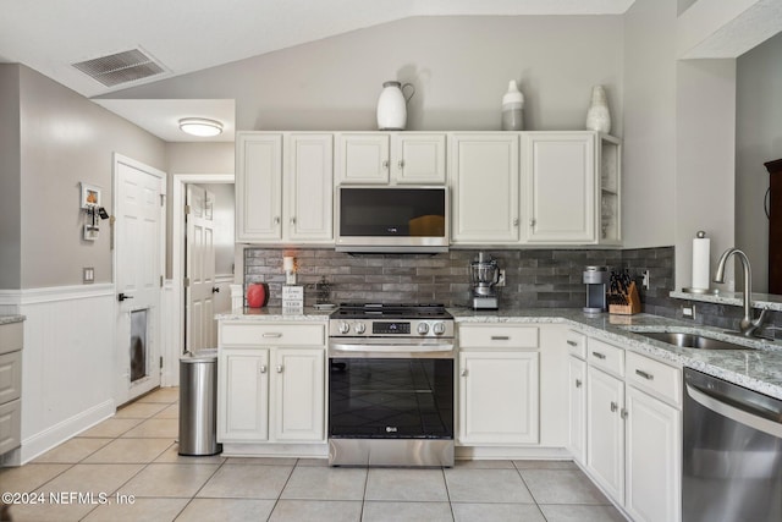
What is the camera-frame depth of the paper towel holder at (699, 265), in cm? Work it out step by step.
Edge pixels: (705, 232), (695, 293)
True size parallel to the image plane ≈ 33.5 cm
Size in the image = √((705 - 695)² + (293 - 232)²) = 62 px
Focal length ≈ 470 px
Depth = focal length × true size / size in the image = 470 × 33.5 / 62 = 254.0 cm
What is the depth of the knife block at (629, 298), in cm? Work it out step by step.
Edge pixels: (631, 281), (631, 315)
True size parallel to the image plane ≈ 22.1 cm
Size in the image = 315 - 281 = 34 px
Depth = focal length × true size / size in the image = 470 × 22.1 / 34 = 305.5 cm
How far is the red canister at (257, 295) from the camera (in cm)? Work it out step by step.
Edge pixels: (257, 282), (257, 308)
True size parallel to the image plane ≈ 18.8 cm
Size in the image = 308 - 282 = 26 px
Depth = focal length × true size / size in the image = 470 × 18.8 / 26 = 339.8 cm
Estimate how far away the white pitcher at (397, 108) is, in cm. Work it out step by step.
Edge pixels: (398, 81), (386, 130)
True size parallel to the image plane ≈ 35.3 cm
Size in the image = √((398 - 386)² + (130 - 81)²) = 50 px
Depth = focal length × true size / size in the image = 470 × 35.3 / 50 = 331.8 cm
